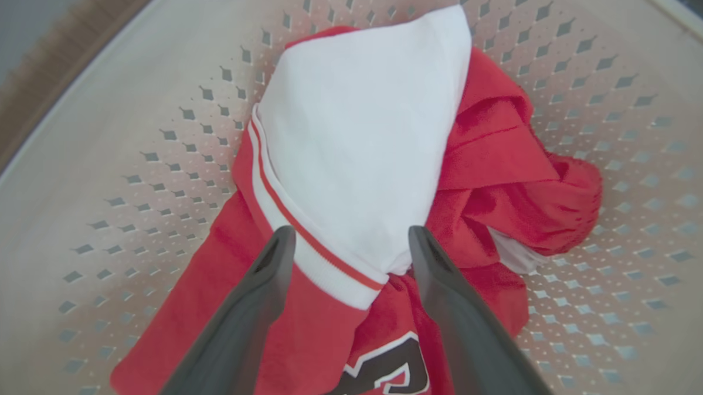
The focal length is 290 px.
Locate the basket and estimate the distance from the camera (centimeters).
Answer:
(130, 96), 11.4 centimeters

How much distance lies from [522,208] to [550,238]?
2.6cm

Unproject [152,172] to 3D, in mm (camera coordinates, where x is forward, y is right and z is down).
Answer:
(144, -100, -13)

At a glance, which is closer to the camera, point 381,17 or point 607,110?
point 607,110

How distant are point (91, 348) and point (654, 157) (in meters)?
0.290

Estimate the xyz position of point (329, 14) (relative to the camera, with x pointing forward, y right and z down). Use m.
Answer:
(0.158, -0.012, -0.098)

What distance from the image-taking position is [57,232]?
11.8cm

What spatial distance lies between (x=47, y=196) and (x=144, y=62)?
0.213 ft

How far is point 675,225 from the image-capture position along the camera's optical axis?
11.8 cm

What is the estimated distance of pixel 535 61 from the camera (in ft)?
0.487

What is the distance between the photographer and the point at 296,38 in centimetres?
15.6

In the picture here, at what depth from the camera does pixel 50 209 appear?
0.366 ft

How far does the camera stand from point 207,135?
16.0 cm

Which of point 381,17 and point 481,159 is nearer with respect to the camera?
point 481,159

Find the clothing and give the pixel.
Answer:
[359,138]

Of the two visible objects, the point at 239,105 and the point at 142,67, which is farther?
the point at 239,105

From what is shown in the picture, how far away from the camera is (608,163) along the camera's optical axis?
0.475ft

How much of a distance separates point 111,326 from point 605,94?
0.280 m

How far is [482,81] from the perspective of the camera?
13.0cm
